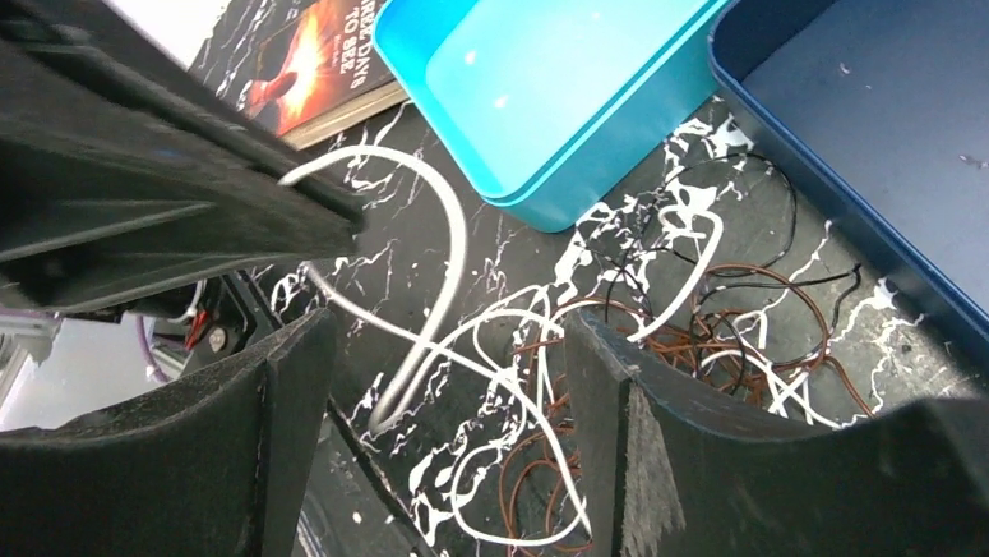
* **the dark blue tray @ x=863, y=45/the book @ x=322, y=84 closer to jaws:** The dark blue tray
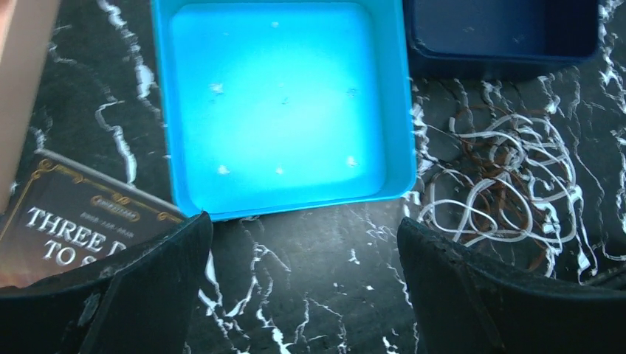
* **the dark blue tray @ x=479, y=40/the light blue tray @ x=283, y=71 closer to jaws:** The light blue tray
